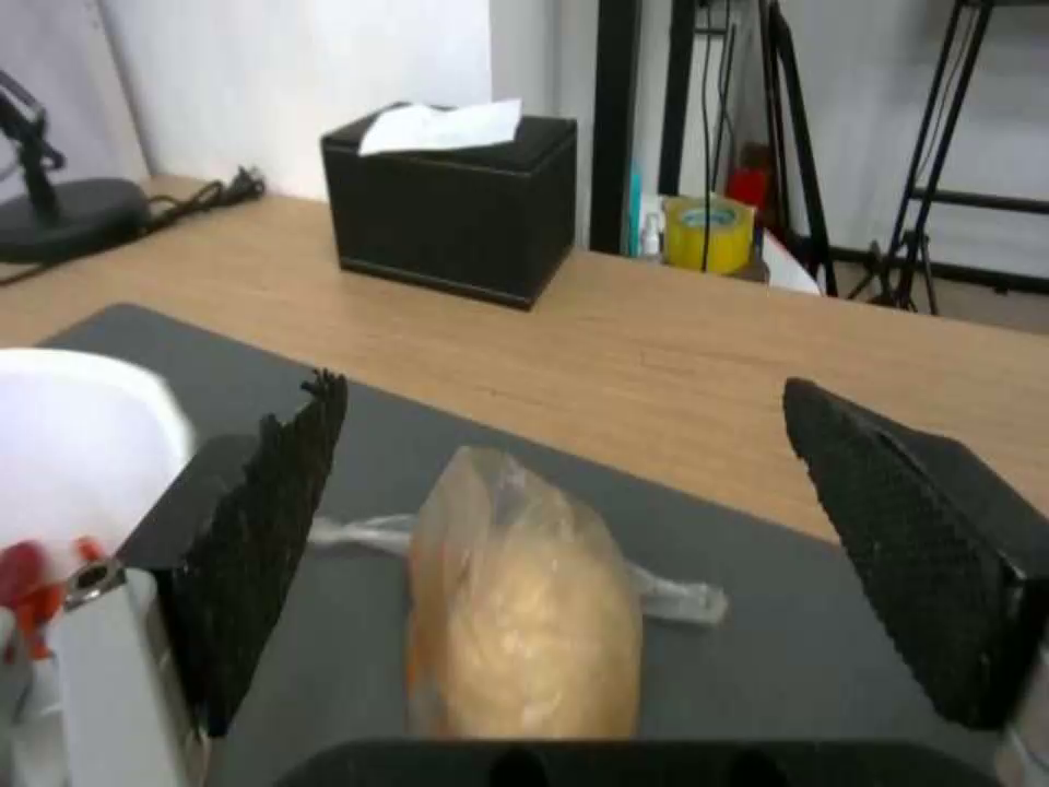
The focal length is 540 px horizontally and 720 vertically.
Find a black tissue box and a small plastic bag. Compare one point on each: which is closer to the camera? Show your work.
Black tissue box: pixel (475, 222), depth ~ 41.4 cm
Small plastic bag: pixel (526, 591), depth ~ 18.7 cm
Depths: 18.7 < 41.4
Closer to the camera: small plastic bag
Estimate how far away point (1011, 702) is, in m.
0.074
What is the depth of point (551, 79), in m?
0.674
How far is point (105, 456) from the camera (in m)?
0.199
